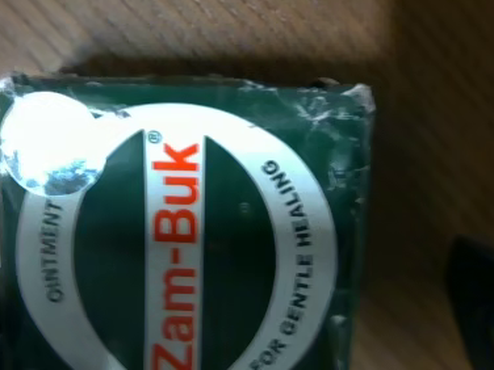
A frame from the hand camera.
Question: Lining up with the green packet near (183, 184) — what's the left/right and up/down move for the gripper?
1. left 0.7 cm, up 3.4 cm
2. left 0.7 cm, down 3.4 cm
Answer: 1.

